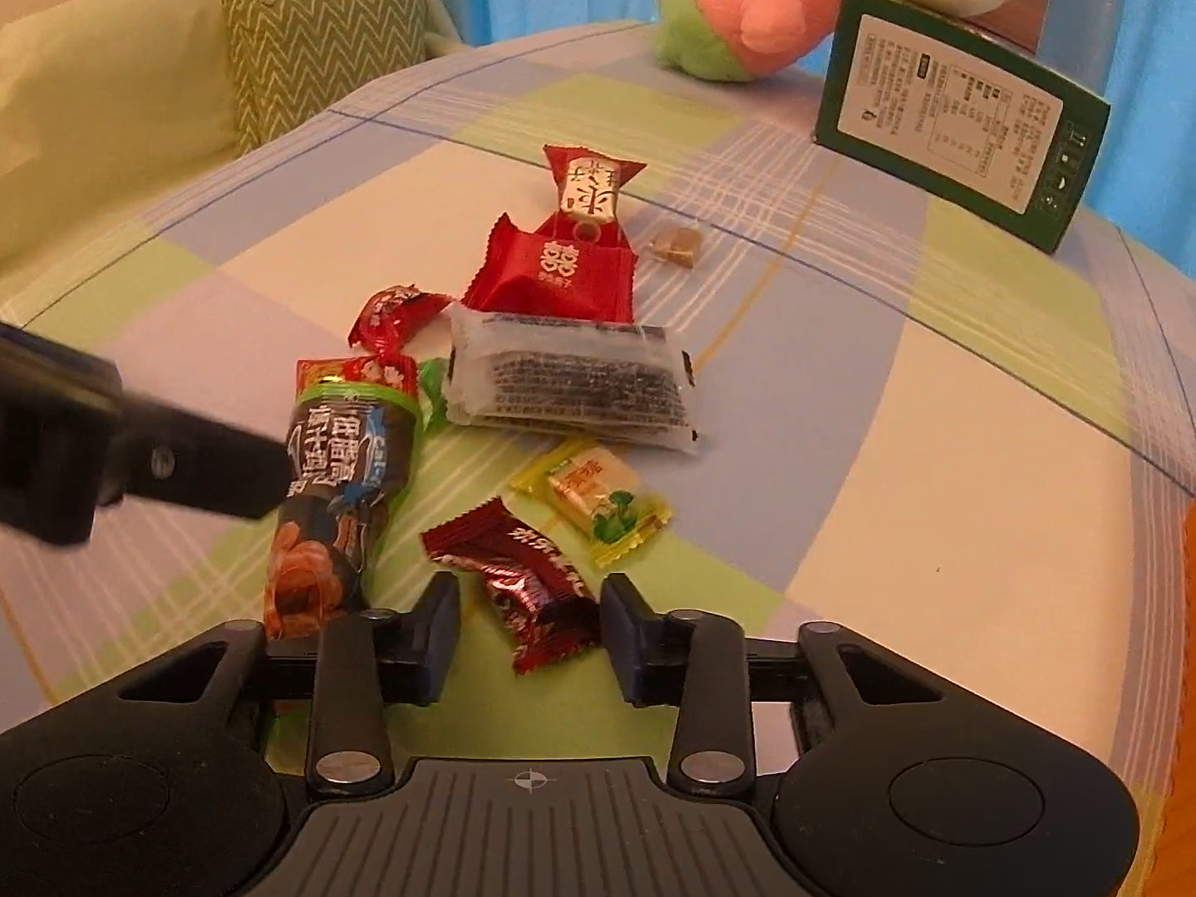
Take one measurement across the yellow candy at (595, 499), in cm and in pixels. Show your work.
Real size ≈ 4.3 cm
Edge pixels: (545, 455), (644, 543)
Size in the image = √((644 - 545)² + (543 - 455)²) = 132 px
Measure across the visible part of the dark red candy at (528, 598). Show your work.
Real size ≈ 5.0 cm
Edge pixels: (464, 513), (572, 656)
Size in the image = √((572 - 464)² + (656 - 513)²) = 179 px
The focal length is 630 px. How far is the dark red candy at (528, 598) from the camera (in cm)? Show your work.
Depth = focal length × real size / size in the image = 630 × 5.0 / 179 = 17.6 cm
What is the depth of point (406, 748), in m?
0.145
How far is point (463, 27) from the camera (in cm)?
121.3
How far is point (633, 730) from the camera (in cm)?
14.8
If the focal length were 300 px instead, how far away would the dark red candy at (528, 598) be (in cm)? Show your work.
Depth = focal length × real size / size in the image = 300 × 5.0 / 179 = 8.4 cm
